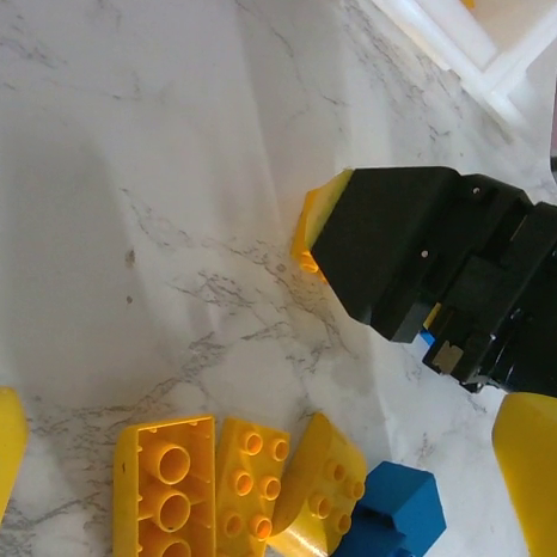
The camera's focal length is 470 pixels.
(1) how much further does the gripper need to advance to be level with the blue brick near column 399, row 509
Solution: About 6.9 cm
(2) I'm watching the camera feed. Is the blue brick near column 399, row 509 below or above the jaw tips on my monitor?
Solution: Below
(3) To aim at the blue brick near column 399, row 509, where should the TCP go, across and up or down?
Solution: 6.7 cm right / 13.7 cm down
